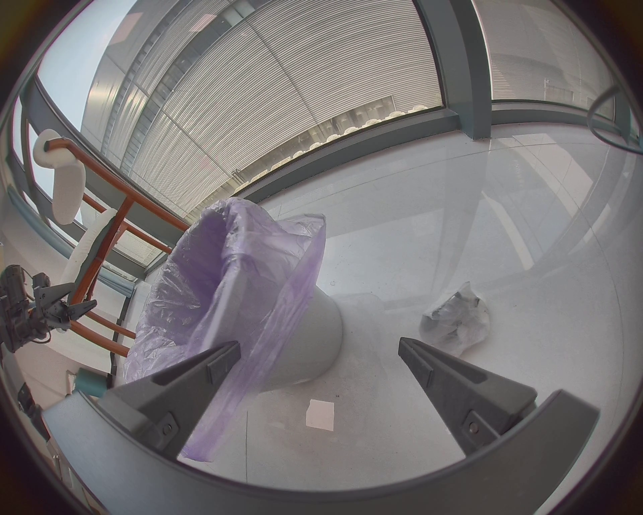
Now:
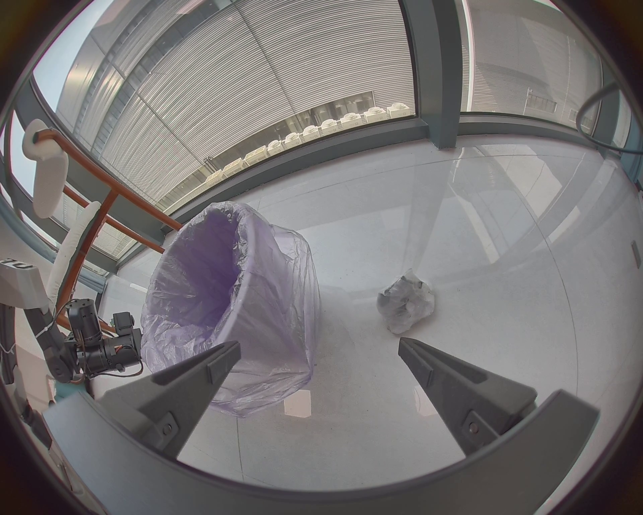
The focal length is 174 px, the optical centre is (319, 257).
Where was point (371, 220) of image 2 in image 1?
[406, 221]
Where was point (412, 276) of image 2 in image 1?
[467, 292]
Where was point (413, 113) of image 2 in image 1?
[440, 104]
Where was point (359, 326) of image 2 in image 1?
[393, 353]
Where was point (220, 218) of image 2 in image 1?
[216, 222]
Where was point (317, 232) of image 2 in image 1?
[343, 238]
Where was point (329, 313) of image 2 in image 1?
[357, 335]
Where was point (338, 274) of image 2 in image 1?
[368, 287]
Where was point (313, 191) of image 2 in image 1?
[338, 192]
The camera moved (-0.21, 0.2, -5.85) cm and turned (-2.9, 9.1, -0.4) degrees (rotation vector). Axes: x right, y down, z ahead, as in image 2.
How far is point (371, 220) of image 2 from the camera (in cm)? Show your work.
Same point in image 1: (406, 221)
Lens distortion: small
Without the rotation = (406, 221) rotated by (2.9, -9.1, 0.4) degrees = (375, 215)
Shift in y = 215 - 220 = -5 px, too small to triangulate
Estimated depth ~ 39.6 cm
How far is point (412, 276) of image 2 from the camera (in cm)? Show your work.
Same point in image 1: (467, 292)
Lens distortion: too large to triangulate
Estimated depth ~ 22.3 cm
